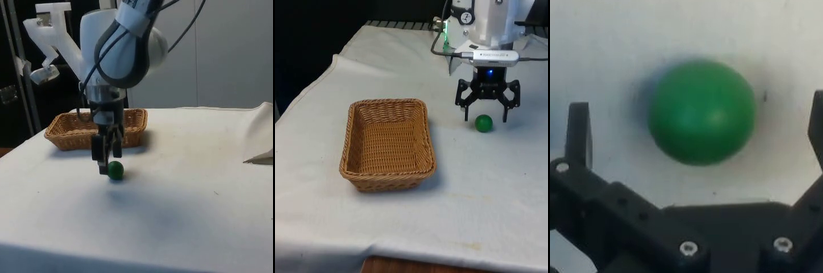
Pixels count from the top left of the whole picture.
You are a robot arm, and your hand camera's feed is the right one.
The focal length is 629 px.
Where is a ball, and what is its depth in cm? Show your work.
Pixel: (701, 110)
Edge pixels: (649, 130), (754, 93)
Size in pixels = √((754 − 649)² + (130 − 93)²) = 111 px
True size ≈ 4.4 cm
Distance = focal length × true size ÷ size in pixels = 629 × 4.4 ÷ 111 = 24.9 cm
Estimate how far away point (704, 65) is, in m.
0.248
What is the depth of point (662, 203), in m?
0.314
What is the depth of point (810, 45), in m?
0.262
